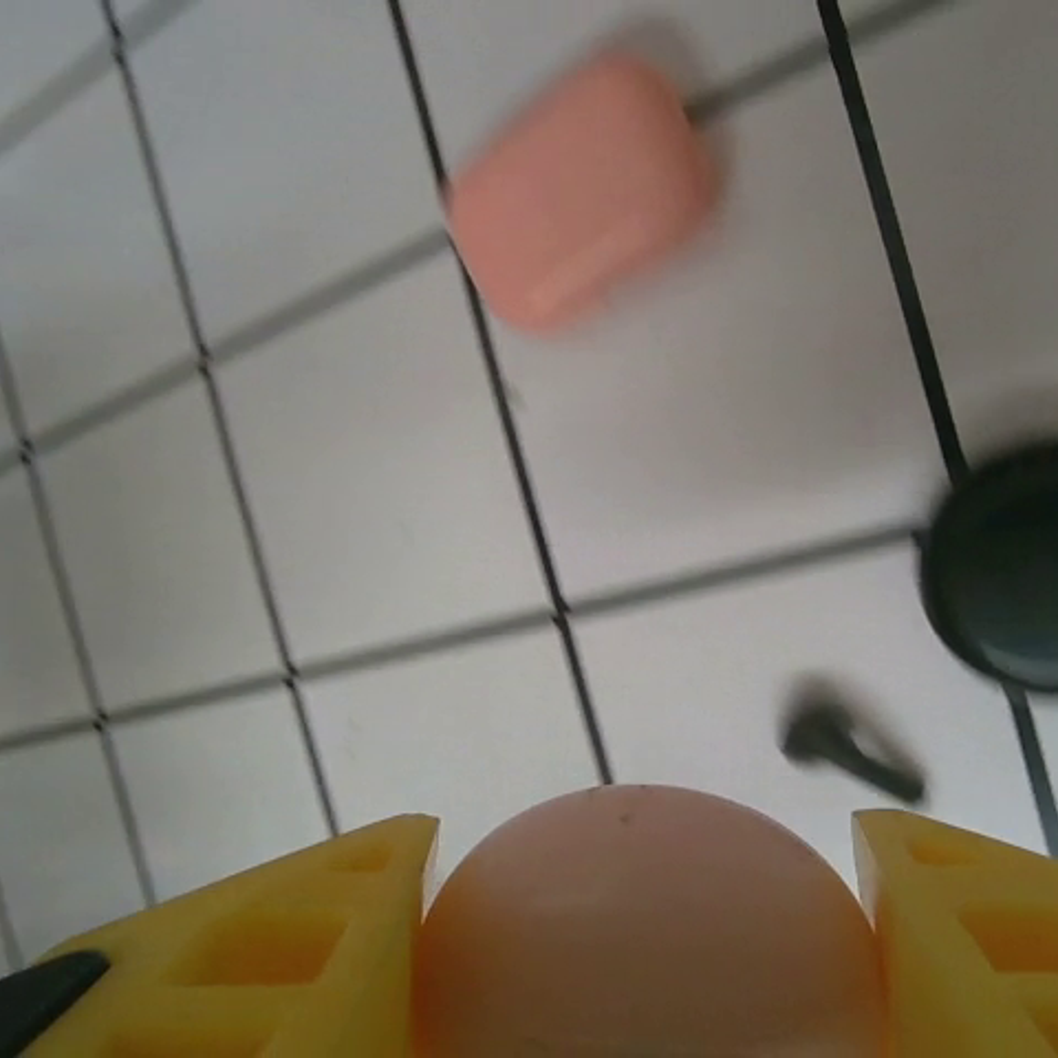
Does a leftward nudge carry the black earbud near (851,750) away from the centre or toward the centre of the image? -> toward the centre
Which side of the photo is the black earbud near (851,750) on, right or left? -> right
